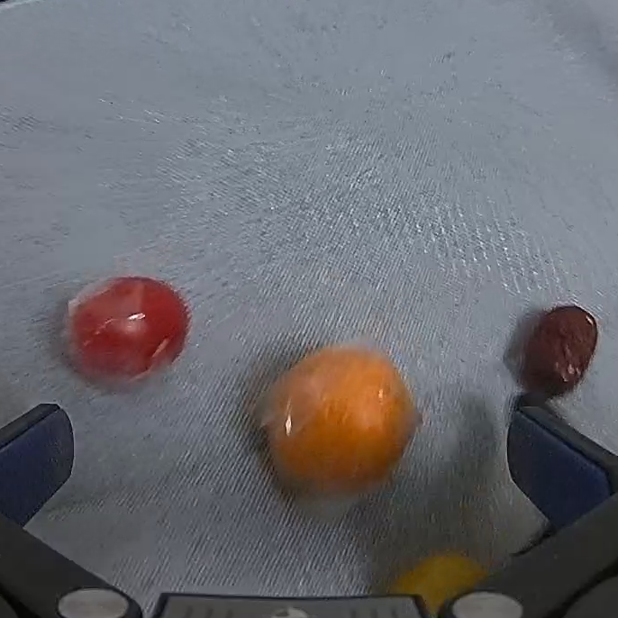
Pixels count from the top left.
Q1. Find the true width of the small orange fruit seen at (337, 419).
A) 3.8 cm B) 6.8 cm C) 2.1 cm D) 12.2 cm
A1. A) 3.8 cm

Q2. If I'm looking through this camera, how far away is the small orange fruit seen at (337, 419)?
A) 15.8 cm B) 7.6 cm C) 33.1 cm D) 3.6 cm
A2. A) 15.8 cm

